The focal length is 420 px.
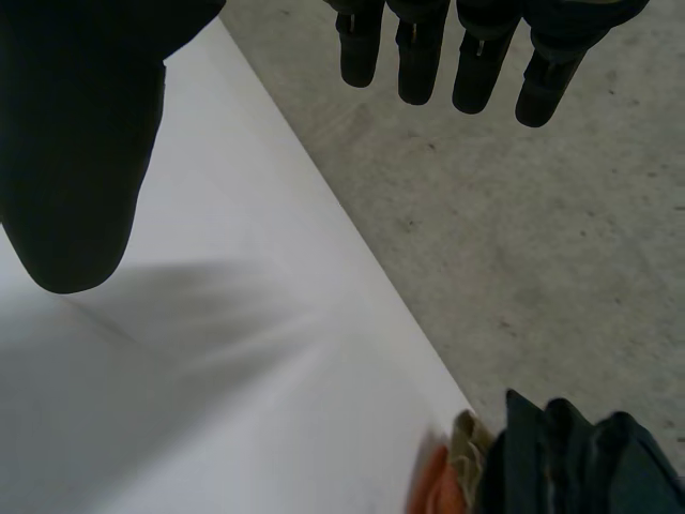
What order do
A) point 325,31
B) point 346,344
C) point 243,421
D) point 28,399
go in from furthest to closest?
point 325,31, point 346,344, point 243,421, point 28,399

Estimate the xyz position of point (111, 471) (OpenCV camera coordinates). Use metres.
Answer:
(-0.086, 0.082, 0.158)

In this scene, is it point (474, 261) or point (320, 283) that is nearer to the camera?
point (320, 283)

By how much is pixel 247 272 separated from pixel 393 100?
446mm

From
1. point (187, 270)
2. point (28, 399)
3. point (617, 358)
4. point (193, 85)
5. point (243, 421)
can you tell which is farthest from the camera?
point (617, 358)

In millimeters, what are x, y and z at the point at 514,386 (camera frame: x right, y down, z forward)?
(254, 192, 607)

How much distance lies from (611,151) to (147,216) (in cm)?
57.3

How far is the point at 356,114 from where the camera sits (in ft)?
2.212

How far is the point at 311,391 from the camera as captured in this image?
0.296 metres

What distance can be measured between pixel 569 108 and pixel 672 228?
0.665 feet

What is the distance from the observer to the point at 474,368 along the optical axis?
0.626m

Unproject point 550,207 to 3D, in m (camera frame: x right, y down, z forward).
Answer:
(0.293, -0.064, 0.581)

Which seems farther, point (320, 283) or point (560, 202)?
point (560, 202)

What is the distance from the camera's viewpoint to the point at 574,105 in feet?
1.857

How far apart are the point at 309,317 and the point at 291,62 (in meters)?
0.519

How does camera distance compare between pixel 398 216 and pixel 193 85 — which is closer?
pixel 193 85

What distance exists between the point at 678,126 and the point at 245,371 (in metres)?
0.602

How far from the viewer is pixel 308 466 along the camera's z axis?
9.75 inches

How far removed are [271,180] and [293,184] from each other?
0.209 ft

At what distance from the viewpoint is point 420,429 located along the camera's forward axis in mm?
412

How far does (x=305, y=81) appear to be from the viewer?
2.306 feet

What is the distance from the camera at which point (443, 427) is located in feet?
1.540

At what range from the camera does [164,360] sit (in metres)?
0.208
